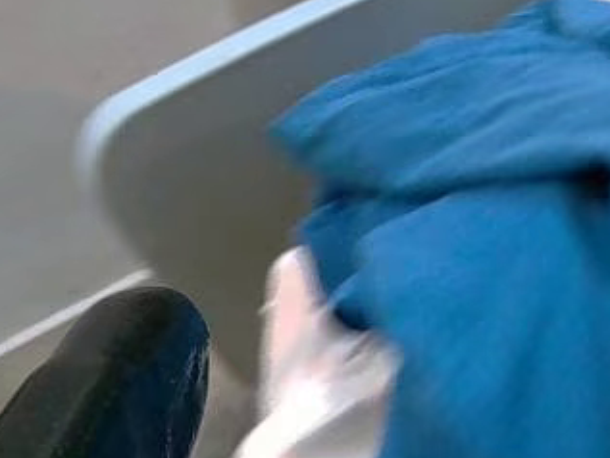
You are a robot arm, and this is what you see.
Comparing the point at (266, 66) and the point at (368, 156), the smaller distance from the camera belongs to the point at (368, 156).
The distance of the point at (368, 156) from the point at (609, 58) is about 0.073 metres.
The distance from the camera to the point at (609, 58) is 0.211 metres.
From where the picture was taken, the point at (120, 181) is about 0.366 metres away.
The point at (204, 147) has a depth from the camera of 0.377 metres.
The camera is separated from the point at (428, 10) by 0.405 metres.
